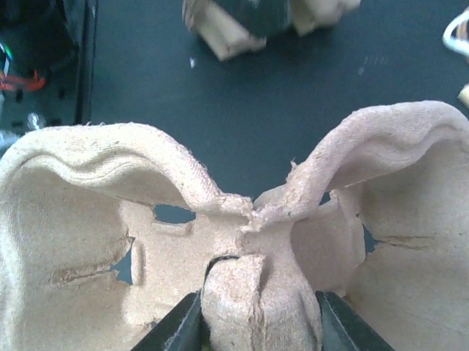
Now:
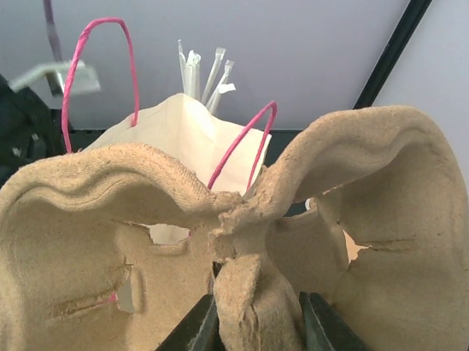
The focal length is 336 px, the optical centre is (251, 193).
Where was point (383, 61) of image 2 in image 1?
out of view
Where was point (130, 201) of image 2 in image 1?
moved
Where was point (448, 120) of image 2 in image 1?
out of view
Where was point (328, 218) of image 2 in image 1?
moved
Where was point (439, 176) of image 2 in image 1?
moved
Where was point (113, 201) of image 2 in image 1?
moved
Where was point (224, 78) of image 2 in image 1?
out of view
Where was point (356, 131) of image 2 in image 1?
moved
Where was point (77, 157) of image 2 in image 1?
moved
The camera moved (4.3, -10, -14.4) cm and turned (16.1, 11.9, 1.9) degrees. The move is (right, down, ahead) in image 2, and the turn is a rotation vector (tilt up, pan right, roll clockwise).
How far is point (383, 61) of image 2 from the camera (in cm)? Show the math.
In image 1: out of view, so can't triangulate
Estimated depth ~ 81.6 cm
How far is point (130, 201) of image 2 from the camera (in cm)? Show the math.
In image 1: it moved, so can't triangulate
Estimated depth ~ 10.4 cm
